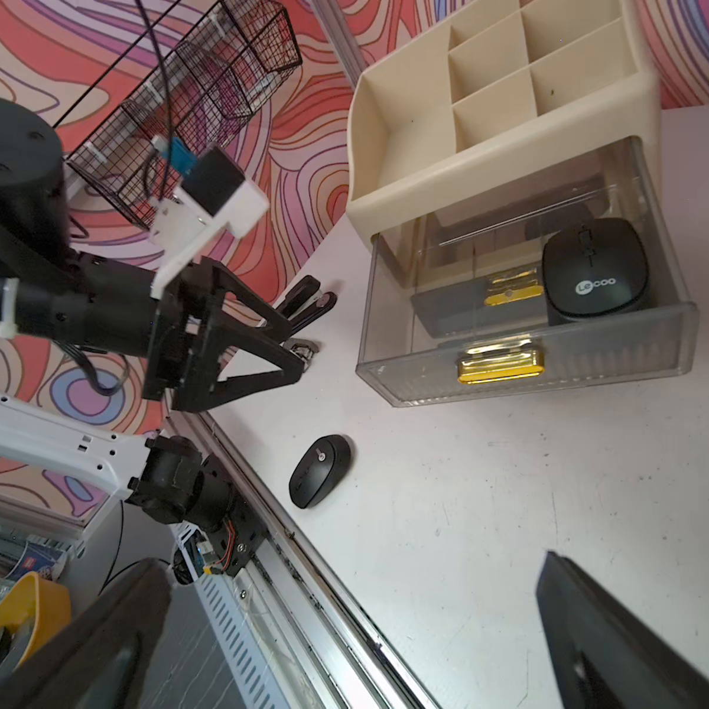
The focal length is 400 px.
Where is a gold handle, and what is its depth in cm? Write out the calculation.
Location: (509, 365)
Endpoints: (457, 373), (543, 360)
Apparent size = √((543 - 457)² + (373 - 360)²) = 87 px
Actual size ≈ 5.2 cm
Distance = focal length · actual size / apparent size = 400 · 5.2 / 87 = 23.9 cm
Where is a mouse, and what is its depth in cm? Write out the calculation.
Location: (324, 466)
Endpoints: (293, 502), (346, 438)
Apparent size = √((346 - 293)² + (502 - 438)²) = 83 px
Actual size ≈ 10.0 cm
Distance = focal length · actual size / apparent size = 400 · 10.0 / 83 = 48.2 cm
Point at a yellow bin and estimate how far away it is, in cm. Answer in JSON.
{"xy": [36, 599], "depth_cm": 59.1}
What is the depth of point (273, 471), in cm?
56.8
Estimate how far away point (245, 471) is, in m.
0.600
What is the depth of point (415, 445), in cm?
47.0
